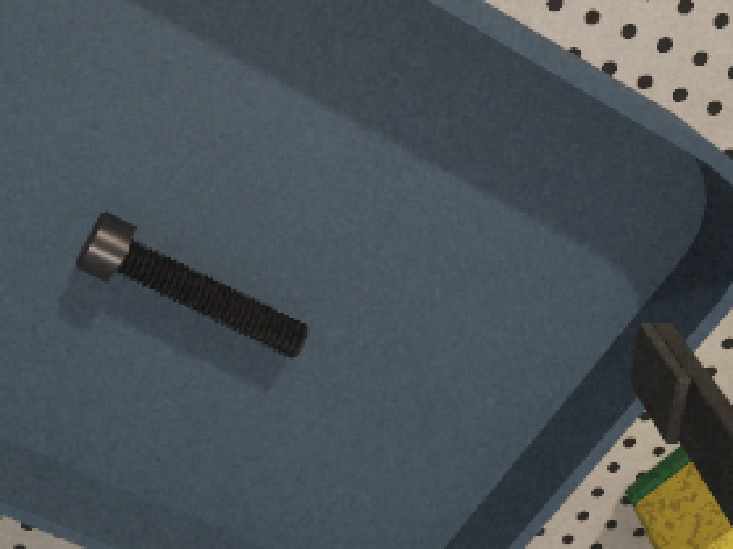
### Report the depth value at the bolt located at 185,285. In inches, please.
About 8.7 in.

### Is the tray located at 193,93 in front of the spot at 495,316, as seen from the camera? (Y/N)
Y.

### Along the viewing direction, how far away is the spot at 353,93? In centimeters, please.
About 21.3 cm.

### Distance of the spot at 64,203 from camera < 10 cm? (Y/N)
N.

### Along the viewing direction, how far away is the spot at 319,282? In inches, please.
About 9.3 in.

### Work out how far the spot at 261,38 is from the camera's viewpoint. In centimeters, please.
About 20.5 cm.

